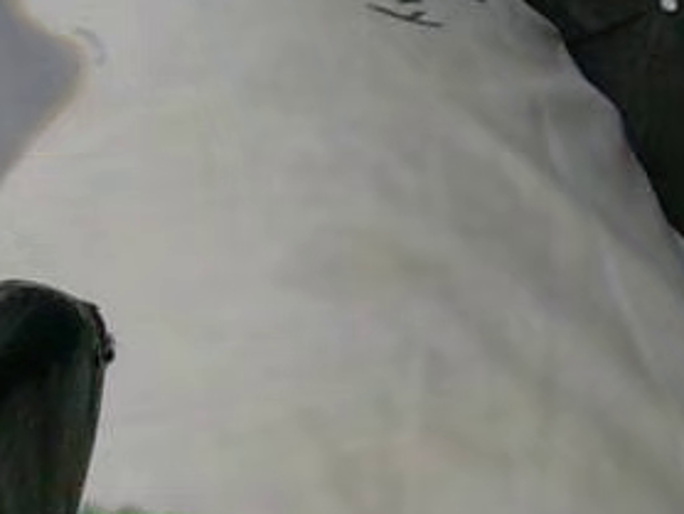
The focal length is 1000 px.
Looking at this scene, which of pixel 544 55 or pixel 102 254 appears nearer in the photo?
pixel 102 254

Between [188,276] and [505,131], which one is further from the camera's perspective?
[505,131]

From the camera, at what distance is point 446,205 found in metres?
0.360

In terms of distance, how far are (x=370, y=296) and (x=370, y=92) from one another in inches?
4.01

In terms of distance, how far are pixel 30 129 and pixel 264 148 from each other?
10.3cm

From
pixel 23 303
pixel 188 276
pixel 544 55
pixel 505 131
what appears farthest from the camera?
pixel 544 55

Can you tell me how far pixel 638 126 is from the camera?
20.20 inches

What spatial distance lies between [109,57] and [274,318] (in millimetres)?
158

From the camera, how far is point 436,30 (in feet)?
1.433

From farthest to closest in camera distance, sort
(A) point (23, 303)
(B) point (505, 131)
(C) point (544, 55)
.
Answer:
(C) point (544, 55) > (B) point (505, 131) > (A) point (23, 303)

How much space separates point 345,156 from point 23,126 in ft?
0.452

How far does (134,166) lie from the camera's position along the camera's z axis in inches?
14.69

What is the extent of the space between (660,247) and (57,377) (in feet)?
1.135

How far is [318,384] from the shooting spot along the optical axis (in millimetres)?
310

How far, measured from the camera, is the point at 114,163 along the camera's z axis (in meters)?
0.376

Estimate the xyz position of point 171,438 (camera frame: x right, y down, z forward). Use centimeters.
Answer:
(-5.2, 5.6, 30.5)

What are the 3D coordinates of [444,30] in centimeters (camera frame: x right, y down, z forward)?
(4.5, -9.9, 43.9)

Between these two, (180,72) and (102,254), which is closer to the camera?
(102,254)

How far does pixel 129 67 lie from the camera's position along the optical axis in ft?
1.345

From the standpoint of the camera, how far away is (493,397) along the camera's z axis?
0.312 metres

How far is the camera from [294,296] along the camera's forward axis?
0.329m

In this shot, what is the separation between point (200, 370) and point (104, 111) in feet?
0.428

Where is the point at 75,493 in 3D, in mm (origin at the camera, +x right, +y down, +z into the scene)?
(-26, 23, 97)
